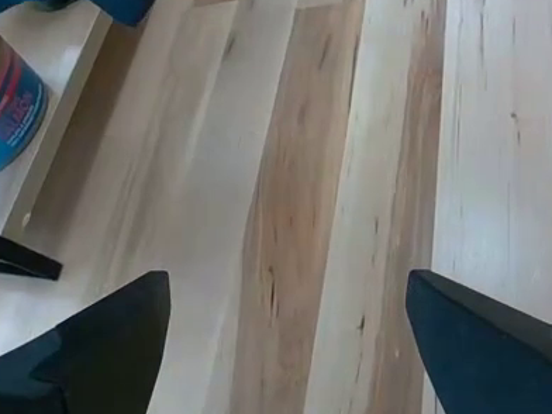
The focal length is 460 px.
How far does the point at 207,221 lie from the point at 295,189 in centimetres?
4.8

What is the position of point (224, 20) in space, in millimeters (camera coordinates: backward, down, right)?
(-305, -125, -35)

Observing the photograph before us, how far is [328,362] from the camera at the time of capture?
0.608 feet

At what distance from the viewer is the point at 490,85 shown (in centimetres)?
21.8

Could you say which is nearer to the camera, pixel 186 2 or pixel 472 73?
pixel 472 73

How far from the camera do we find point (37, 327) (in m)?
0.242

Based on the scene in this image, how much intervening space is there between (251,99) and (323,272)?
115 millimetres

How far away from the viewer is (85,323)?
0.073 meters

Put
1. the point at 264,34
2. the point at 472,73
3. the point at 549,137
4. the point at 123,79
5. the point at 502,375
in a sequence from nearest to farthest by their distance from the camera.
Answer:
the point at 502,375 < the point at 549,137 < the point at 472,73 < the point at 264,34 < the point at 123,79

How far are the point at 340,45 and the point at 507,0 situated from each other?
0.280ft

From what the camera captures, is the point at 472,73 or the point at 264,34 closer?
the point at 472,73

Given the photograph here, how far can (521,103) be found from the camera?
209 mm

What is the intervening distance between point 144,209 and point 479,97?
18.0 cm

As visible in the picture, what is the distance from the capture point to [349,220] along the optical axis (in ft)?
0.691

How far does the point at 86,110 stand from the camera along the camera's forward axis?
0.311 meters

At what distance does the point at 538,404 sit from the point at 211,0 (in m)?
0.317

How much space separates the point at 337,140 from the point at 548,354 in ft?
0.572

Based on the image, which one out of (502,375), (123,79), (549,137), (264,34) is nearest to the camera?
(502,375)

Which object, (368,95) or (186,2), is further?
(186,2)

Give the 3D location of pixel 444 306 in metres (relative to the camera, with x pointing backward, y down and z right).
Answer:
(-0.090, 0.019, 0.033)

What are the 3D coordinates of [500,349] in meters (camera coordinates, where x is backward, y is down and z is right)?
(-0.075, 0.023, 0.036)

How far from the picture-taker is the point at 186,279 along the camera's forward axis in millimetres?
225

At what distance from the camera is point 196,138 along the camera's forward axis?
10.45 inches
